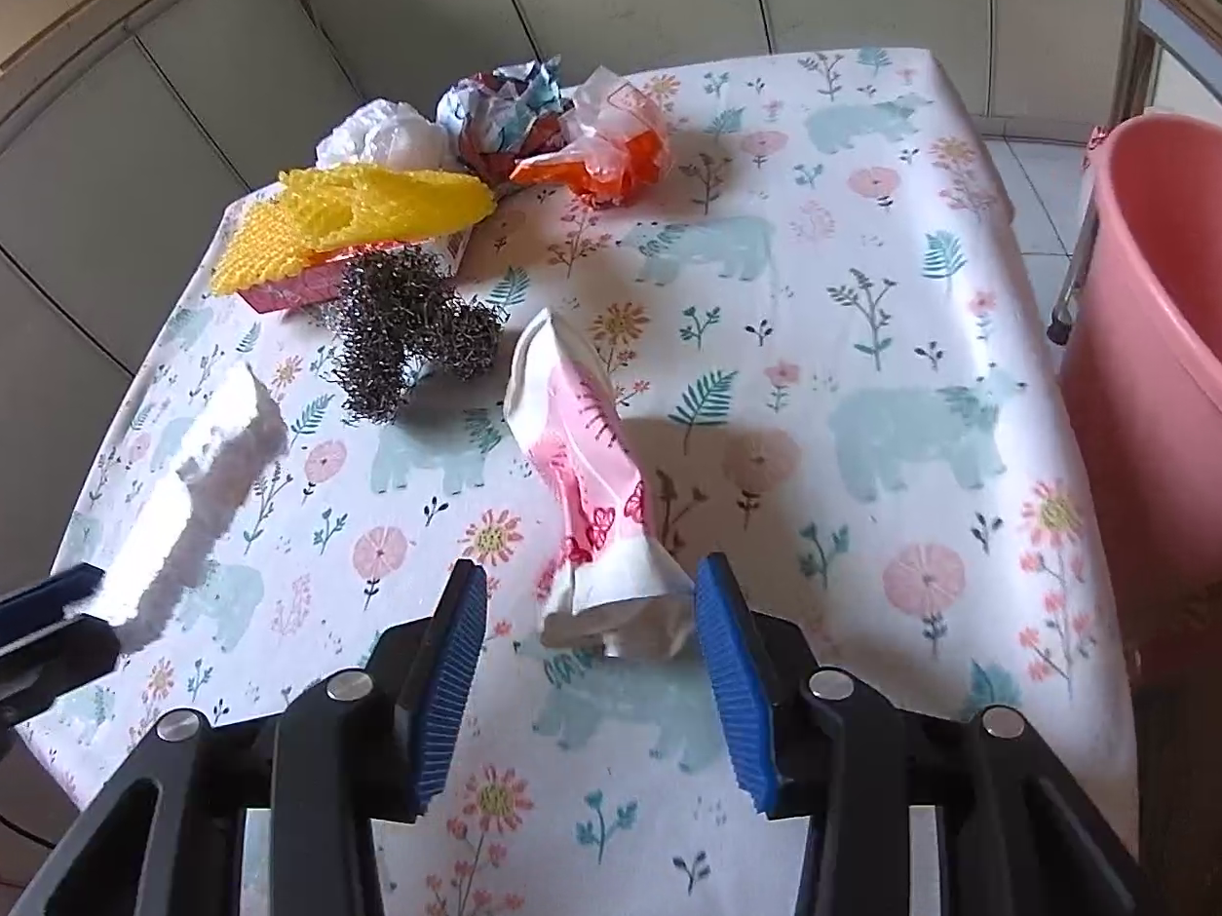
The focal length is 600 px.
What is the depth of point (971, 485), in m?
0.147
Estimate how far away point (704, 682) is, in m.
0.146
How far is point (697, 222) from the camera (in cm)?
24.4
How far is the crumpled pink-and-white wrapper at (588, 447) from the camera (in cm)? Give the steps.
Actual size ~ 9.2 cm
Endpoints: (568, 326), (624, 656)
Size in pixels = sqrt((624 - 568)**2 + (656 - 326)**2) = 335 px
Distance from the camera = focal length * actual size / size in pixels = 600 * 9.2 / 335 = 16.5 cm
